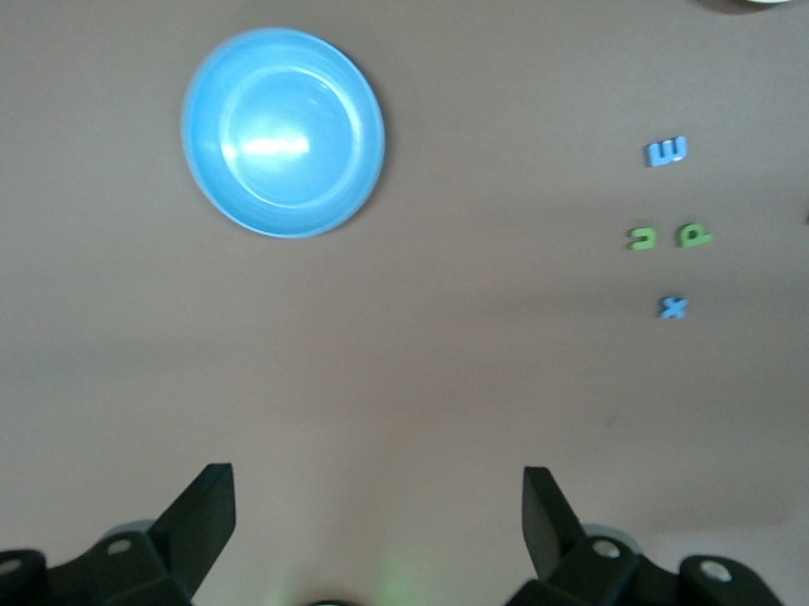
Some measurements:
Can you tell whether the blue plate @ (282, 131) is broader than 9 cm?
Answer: yes
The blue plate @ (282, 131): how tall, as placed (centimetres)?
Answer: approximately 2.1 cm
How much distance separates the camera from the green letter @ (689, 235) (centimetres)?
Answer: approximately 54.3 cm
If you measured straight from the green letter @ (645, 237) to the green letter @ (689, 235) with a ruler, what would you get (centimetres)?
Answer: approximately 5.0 cm
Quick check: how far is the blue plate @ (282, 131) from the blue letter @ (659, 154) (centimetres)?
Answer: approximately 39.7 cm
